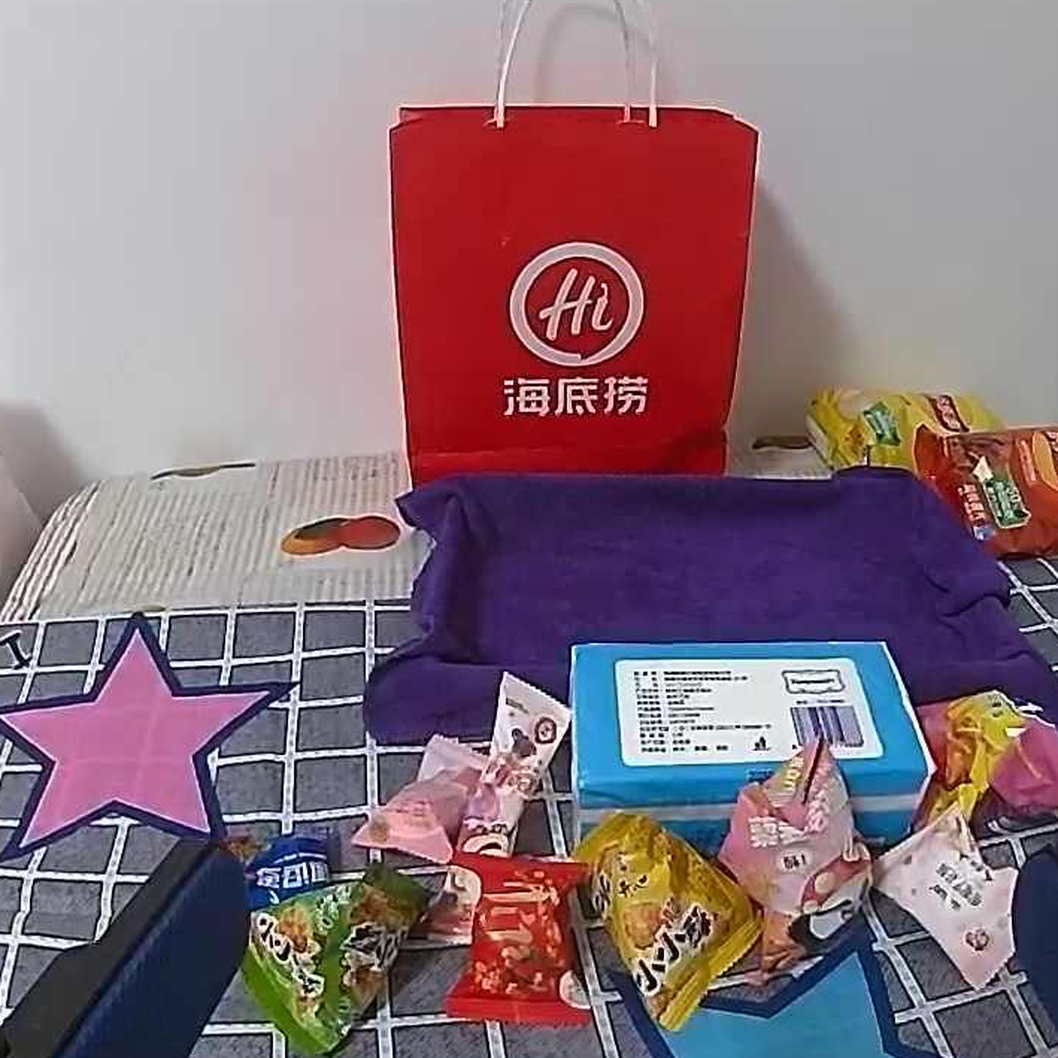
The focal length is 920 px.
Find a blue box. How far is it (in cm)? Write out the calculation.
Position in the image: (678, 724)
Edge pixels: (575, 745), (923, 743)
Size in pixels = √((923 - 575)² + (745 - 743)²) = 348 px
Physical size ≈ 15.5 cm
Distance = focal length × physical size / size in pixels = 920 × 15.5 / 348 = 41.0 cm
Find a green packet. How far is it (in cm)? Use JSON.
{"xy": [321, 954], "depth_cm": 30.7}
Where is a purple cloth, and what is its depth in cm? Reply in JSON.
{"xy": [537, 563], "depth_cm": 58.7}
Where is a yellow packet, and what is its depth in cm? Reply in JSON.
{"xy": [678, 919], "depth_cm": 34.1}
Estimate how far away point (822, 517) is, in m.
0.634
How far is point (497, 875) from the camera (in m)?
0.355
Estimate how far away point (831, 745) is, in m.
0.390
